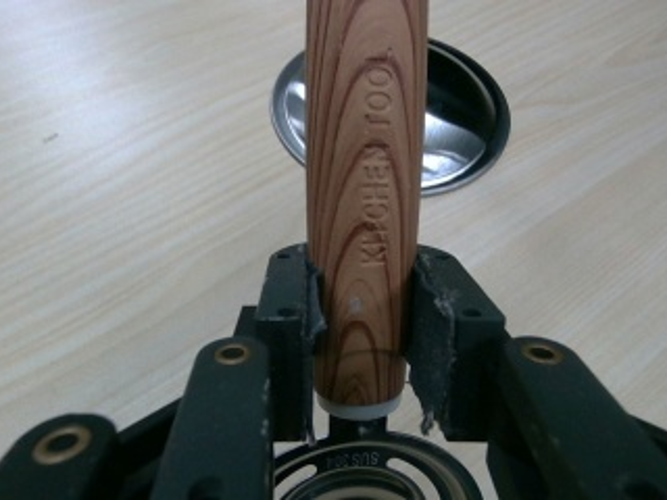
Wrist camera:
1. Which is more close to camera, the spot at pixel (180, 338) or the spot at pixel (286, 326)?
spot at pixel (286, 326)
2. Which is more close to camera, the spot at pixel (447, 34) or the spot at pixel (638, 313)?
spot at pixel (638, 313)
3. Which is more close to camera, the spot at pixel (146, 380) or the spot at pixel (238, 384)?
spot at pixel (238, 384)
4. i need the depth for the spot at pixel (365, 296)
(in mm) Digits only.
96
5. Give me the direct distance from the spot at pixel (180, 338) to the spot at pixel (365, 296). (in mm) Digits only.
133
